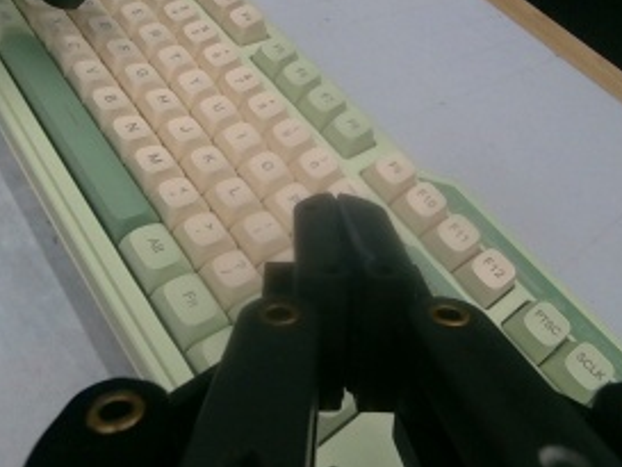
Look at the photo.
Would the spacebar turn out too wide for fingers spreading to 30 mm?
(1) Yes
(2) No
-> 2
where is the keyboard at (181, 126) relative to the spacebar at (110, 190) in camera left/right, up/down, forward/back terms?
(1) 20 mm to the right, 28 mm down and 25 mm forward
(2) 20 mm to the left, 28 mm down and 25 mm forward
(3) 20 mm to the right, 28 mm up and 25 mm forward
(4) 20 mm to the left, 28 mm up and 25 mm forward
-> 3
